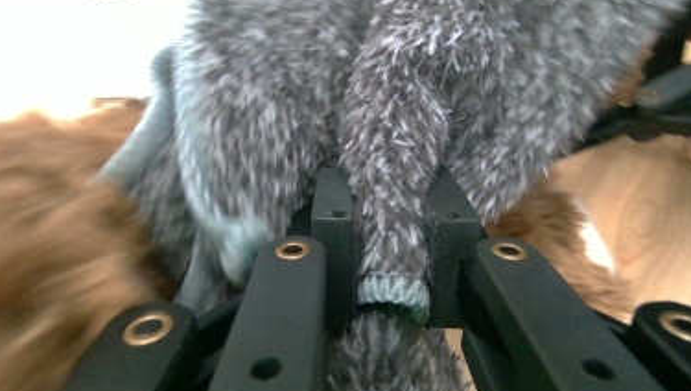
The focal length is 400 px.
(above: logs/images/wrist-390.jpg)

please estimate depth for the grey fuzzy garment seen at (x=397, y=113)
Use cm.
about 9.6 cm

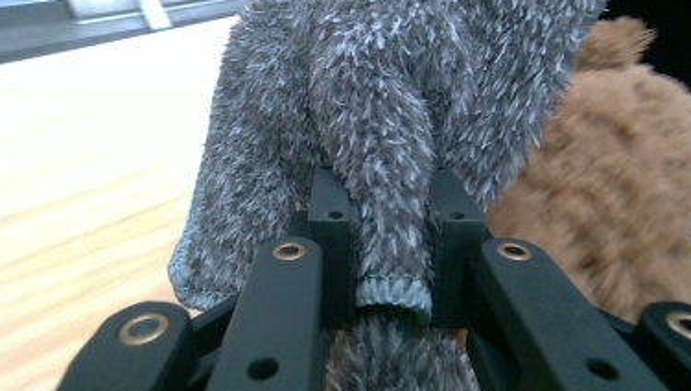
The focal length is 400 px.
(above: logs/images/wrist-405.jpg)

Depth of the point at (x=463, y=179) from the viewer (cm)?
about 10.7 cm

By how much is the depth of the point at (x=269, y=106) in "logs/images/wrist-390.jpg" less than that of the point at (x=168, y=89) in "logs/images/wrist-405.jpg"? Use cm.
23.8 cm

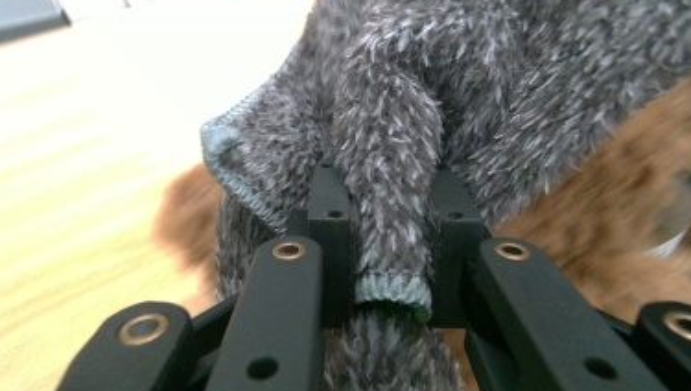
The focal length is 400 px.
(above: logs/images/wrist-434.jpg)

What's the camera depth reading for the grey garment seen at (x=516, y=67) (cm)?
about 11.1 cm

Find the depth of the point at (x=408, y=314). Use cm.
about 8.5 cm

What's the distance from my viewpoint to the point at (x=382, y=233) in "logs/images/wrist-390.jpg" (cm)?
about 8.6 cm

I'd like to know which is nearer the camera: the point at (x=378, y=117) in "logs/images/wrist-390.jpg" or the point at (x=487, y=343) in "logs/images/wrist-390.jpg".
the point at (x=487, y=343) in "logs/images/wrist-390.jpg"

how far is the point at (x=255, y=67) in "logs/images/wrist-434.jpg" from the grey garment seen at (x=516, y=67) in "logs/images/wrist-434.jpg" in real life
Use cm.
about 28.3 cm

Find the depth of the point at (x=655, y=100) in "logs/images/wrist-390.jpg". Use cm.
about 13.8 cm

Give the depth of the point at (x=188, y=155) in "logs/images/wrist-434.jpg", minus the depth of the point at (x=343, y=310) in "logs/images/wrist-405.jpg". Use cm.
20.3 cm

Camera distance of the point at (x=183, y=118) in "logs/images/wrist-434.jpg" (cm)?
about 30.9 cm

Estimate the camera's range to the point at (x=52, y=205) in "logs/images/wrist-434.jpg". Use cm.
about 25.7 cm

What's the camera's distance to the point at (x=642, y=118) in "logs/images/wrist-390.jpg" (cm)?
about 13.9 cm

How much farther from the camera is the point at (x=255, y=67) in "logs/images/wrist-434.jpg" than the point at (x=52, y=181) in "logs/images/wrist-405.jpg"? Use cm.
8.3 cm

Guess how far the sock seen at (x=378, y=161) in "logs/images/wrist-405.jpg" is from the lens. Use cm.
about 9.1 cm

